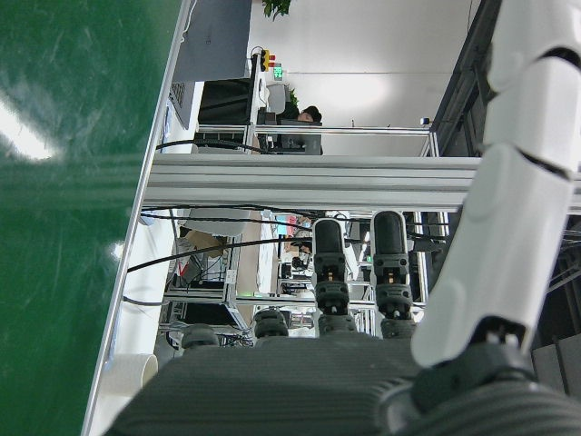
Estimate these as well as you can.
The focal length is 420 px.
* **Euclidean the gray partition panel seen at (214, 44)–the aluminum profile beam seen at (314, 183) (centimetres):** 84.1
